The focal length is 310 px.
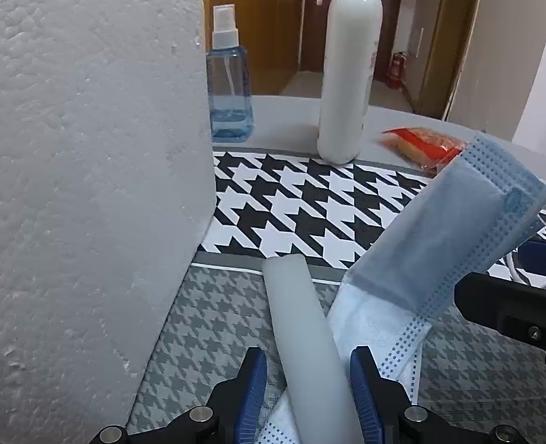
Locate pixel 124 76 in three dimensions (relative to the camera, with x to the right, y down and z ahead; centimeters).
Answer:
(-4.9, -4.9, 8.5)

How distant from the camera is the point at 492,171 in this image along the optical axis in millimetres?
83

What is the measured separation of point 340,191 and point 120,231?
158mm

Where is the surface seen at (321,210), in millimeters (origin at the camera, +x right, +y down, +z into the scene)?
(32, -7, 201)

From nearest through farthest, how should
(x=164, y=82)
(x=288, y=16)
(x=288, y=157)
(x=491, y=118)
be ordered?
(x=164, y=82) → (x=288, y=157) → (x=491, y=118) → (x=288, y=16)

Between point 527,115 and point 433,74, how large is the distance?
1.542 metres

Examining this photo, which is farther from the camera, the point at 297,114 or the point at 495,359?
the point at 297,114

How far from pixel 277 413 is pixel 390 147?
0.830ft

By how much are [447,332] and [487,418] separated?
0.049 m

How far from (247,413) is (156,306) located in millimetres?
72

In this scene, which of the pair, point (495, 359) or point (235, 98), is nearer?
point (495, 359)

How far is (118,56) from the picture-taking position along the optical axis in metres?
0.079

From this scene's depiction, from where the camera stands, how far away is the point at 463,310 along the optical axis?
0.093 m

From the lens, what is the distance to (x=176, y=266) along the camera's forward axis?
0.489ft

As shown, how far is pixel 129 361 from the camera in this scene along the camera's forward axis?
105 millimetres

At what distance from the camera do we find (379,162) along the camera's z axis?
0.828ft

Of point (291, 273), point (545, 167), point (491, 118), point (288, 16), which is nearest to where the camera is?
point (291, 273)

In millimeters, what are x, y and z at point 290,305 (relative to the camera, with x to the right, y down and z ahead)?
(7, 36, 131)

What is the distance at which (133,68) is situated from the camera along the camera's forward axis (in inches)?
3.46

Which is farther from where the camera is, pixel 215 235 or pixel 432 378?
pixel 215 235

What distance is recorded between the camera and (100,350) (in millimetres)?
87

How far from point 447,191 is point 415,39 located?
11.125 ft

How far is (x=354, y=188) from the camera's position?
0.728 feet
